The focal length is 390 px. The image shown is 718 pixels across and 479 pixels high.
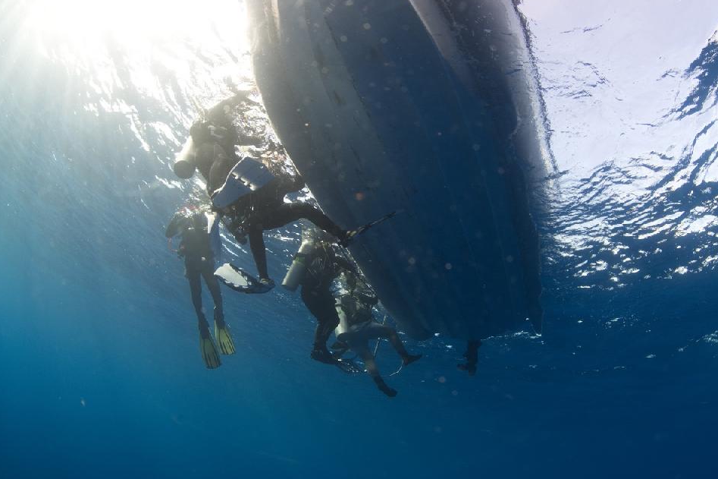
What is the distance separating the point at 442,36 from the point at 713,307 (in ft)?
61.4

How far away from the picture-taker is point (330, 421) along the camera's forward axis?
57.5 metres

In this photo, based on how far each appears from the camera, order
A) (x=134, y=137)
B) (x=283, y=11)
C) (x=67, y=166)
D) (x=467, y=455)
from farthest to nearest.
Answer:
(x=467, y=455) → (x=67, y=166) → (x=134, y=137) → (x=283, y=11)

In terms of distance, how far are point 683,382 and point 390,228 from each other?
3090 centimetres

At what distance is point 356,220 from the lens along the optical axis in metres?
6.07

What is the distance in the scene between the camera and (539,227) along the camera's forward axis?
32.7 feet

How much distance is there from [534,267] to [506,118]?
350 centimetres

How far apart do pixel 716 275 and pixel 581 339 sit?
21.1ft

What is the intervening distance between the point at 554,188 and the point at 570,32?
153 inches

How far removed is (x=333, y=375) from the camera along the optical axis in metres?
33.2

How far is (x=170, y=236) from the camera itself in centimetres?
833

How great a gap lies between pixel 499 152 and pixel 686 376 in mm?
29443

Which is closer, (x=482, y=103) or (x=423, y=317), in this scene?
(x=482, y=103)

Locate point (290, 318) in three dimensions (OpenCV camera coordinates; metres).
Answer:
(-3.93, 4.56, 23.25)

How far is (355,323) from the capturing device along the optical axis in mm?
9267

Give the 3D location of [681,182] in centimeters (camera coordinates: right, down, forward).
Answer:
(751, -132, 863)

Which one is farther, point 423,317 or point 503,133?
point 423,317

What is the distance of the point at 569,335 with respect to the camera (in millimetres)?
17615

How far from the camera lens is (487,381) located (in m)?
25.6

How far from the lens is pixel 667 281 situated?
43.9 feet

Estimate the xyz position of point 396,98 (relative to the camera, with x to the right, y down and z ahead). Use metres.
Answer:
(0.44, -1.63, 4.55)

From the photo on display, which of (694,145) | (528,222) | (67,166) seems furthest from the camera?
(67,166)

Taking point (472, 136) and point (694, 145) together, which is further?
point (694, 145)
